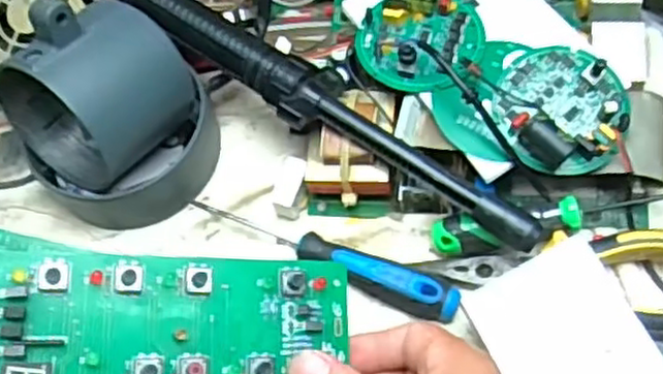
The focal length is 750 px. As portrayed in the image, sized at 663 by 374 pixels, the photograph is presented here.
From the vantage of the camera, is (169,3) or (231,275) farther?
(169,3)

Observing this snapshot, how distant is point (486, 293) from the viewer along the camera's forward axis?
0.361 m

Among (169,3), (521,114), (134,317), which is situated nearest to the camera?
(134,317)

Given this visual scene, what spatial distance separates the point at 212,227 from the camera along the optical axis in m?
0.438

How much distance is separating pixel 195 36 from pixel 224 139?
69 mm

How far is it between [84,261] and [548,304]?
0.211 metres

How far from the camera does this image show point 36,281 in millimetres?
311

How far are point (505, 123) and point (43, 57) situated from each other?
236 millimetres

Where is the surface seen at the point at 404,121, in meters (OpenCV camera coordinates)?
(0.040, -0.036, 0.408)

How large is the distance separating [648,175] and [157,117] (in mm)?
264

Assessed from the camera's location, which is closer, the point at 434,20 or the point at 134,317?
the point at 134,317

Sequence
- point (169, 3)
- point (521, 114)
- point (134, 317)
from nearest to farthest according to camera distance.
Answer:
point (134, 317), point (521, 114), point (169, 3)

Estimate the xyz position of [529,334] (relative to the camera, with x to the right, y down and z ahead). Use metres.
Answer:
(0.093, 0.069, 0.345)

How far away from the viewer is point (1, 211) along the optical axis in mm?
456

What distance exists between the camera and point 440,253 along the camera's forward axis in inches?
16.05

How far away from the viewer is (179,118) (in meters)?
0.429

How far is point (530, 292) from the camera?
352 mm

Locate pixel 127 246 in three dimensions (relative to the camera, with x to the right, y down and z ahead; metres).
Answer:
(-0.116, 0.034, 0.429)

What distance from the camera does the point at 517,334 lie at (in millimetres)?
347

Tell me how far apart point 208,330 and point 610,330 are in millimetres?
182

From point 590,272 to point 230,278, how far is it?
0.167 meters

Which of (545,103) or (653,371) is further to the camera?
(545,103)

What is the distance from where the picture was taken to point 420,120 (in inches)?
16.09
